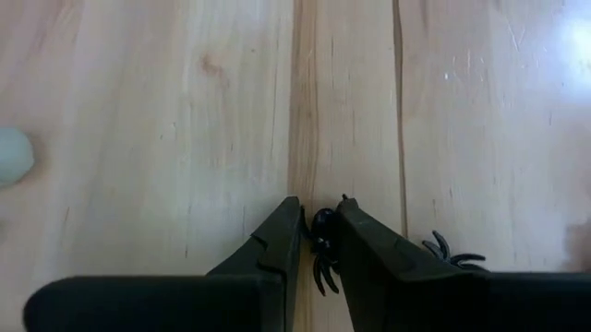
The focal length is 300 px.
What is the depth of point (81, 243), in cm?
10.3
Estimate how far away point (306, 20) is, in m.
0.125
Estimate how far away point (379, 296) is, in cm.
6.7
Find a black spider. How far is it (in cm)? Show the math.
Location: (319, 234)
Endpoints: (318, 210), (322, 293)
Span in the image = sqrt((322 - 318)^2 + (293 - 210)^2) = 83 px
Physical span: about 2.9 cm
Distance = focal length * physical span / span in the image = 300 * 2.9 / 83 = 10.5 cm
